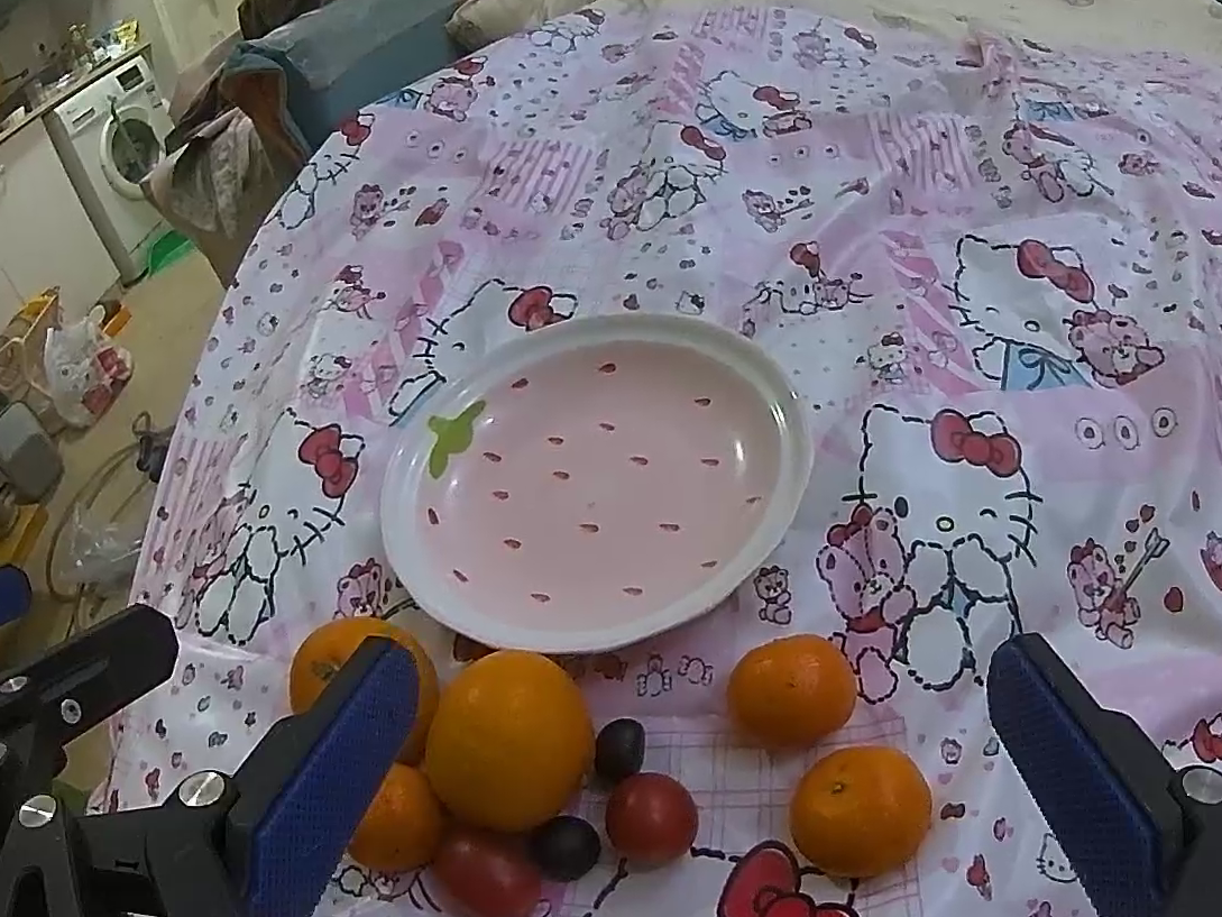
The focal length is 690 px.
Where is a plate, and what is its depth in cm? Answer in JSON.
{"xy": [609, 475], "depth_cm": 33.1}
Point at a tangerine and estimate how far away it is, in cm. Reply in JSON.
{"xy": [858, 815], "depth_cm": 18.0}
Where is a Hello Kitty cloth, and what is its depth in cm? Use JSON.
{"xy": [1152, 384], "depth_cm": 29.8}
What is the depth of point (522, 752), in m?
0.199
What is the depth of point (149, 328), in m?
1.612
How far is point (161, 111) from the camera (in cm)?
188.2
